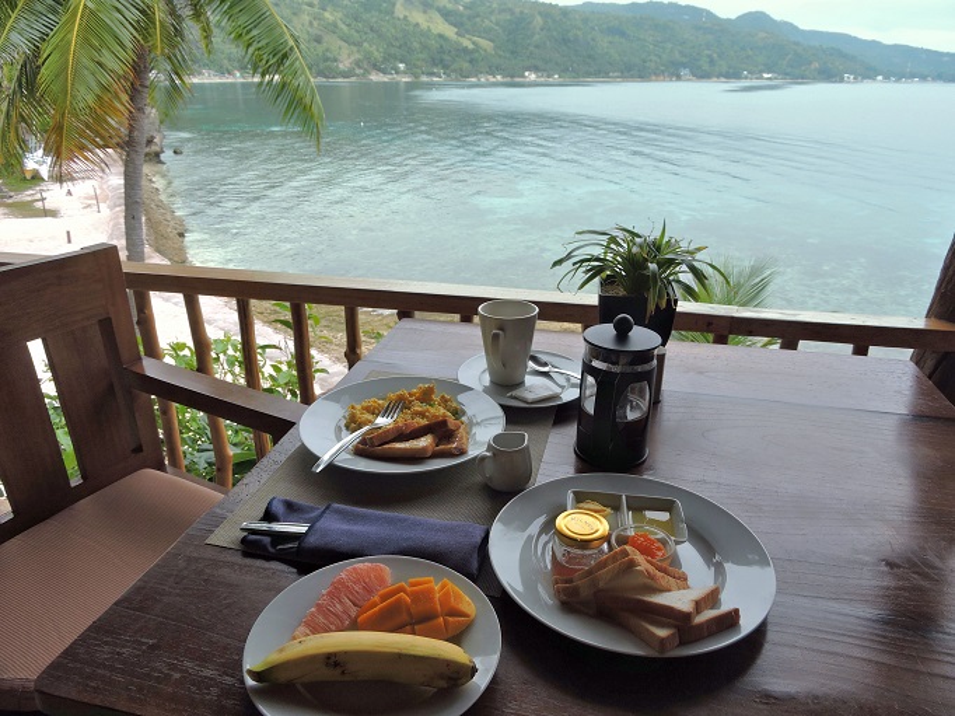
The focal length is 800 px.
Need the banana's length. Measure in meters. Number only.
0.172
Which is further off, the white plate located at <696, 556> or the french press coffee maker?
french press coffee maker
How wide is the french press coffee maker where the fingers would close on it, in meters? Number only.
0.082
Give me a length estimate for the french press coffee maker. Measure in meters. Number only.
0.175
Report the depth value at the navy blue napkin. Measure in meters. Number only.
0.776
